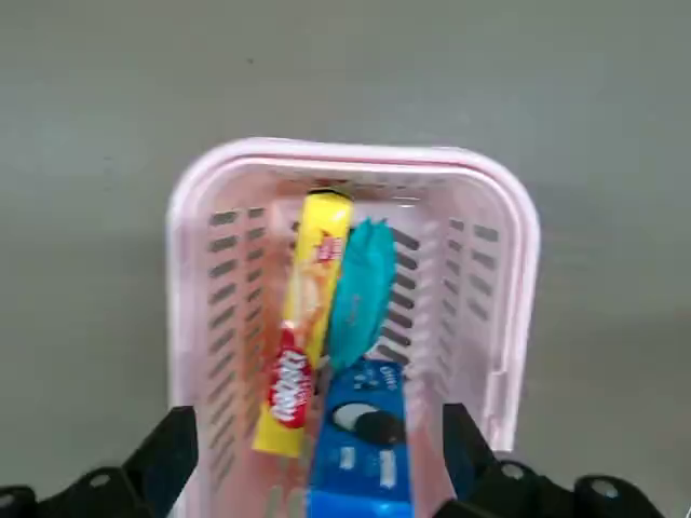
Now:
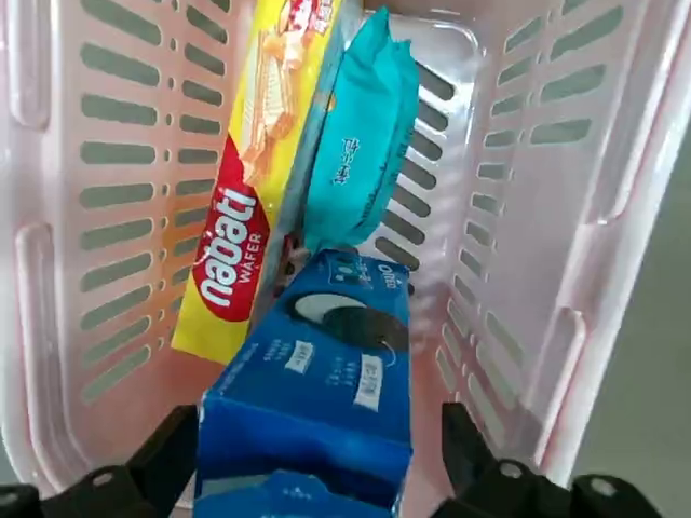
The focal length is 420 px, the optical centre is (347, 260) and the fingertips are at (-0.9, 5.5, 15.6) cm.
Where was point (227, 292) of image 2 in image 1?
[290, 412]
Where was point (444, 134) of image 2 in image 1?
[416, 272]
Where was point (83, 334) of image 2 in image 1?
[210, 453]
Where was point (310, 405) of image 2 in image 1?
[361, 488]
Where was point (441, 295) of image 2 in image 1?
[427, 381]
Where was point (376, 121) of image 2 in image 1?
[370, 286]
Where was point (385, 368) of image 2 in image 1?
[397, 458]
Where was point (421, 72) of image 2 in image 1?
[396, 234]
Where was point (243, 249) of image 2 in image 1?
[299, 385]
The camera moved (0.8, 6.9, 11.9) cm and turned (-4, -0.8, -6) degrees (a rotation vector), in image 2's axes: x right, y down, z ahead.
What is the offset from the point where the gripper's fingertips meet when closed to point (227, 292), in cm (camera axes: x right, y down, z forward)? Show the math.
In image 1: (290, 412)
Lens distortion: small
Without the rotation = (290, 412) rotated by (4, 0.8, 6) degrees = (283, 373)
Shift in y = 373 - 292 = 81 px
Pixels from centre = 373 - 260 = 113 px
Depth = (focal length × move down - pixels from centre × move ahead) / shift = (420 × 6.9 - 113 × 11.9) / 81 = (2898 - 1344.7) / 81 = 1553.3 / 81 = 19.2 cm
Right of the camera = (x - centre x) × depth / focal length = (227 - 347) × 19.2 / 420 = -5.5 cm
Down from the camera = (y - centre y) × depth / focal length = (292 - 260) × 19.2 / 420 = 1.5 cm
From the fingertips = (right, down, depth) - fingertips = (-5.5, 1.5, 19.2) - (-0.9, 5.5, 15.6) = (-4.6, -4.0, 3.6) cm
Would closing now pinch that exact spot? no
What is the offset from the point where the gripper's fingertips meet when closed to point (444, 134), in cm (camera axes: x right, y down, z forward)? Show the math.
In image 1: (416, 272)
Lens distortion: small
Without the rotation = (416, 272) rotated by (4, 0.8, 6) degrees = (422, 250)
Shift in y = 250 - 134 = 116 px
Pixels from centre = 250 - 260 = -10 px
Depth = (focal length × move down - pixels from centre × move ahead) / shift = (420 × 6.9 - (-10) × 11.9) / 116 = (2898 - (-119)) / 116 = 3017 / 116 = 26.0 cm
Right of the camera = (x - centre x) × depth / focal length = (444 - 347) × 26.0 / 420 = 6.0 cm
Down from the camera = (y - centre y) × depth / focal length = (134 - 260) × 26.0 / 420 = -7.8 cm
From the fingertips = (right, down, depth) - fingertips = (6.0, -7.8, 26.0) - (-0.9, 5.5, 15.6) = (6.9, -13.3, 10.4) cm
Would closing now pinch that exact spot? no
